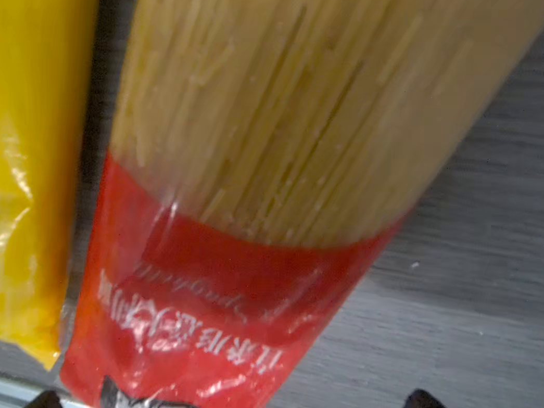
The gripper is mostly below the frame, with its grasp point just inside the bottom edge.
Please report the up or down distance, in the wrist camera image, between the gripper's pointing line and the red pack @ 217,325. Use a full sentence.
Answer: In the end effector frame, the vertical misalignment between the approach axis and the red pack @ 217,325 is 1.5cm up.
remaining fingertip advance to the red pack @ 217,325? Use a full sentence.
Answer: Along where the gripper points, the separation between its tips and the red pack @ 217,325 is 1.3cm.
